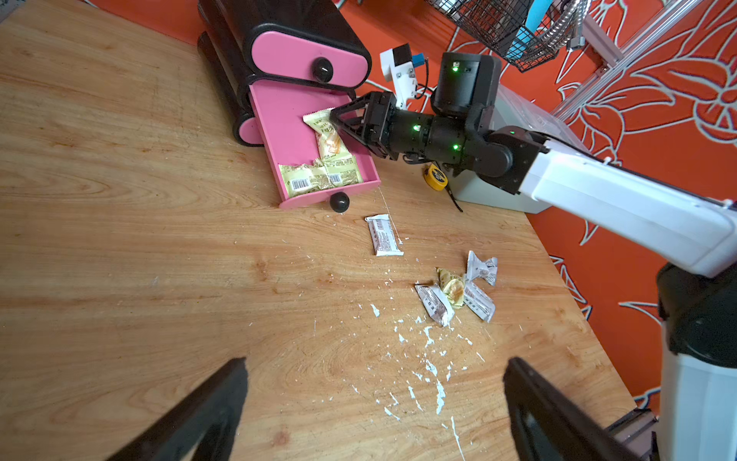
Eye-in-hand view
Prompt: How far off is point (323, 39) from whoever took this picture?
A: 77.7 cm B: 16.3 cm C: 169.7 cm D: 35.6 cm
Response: D

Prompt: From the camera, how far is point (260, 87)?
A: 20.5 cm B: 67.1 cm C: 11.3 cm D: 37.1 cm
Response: D

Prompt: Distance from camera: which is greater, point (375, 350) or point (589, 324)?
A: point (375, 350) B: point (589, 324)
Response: B

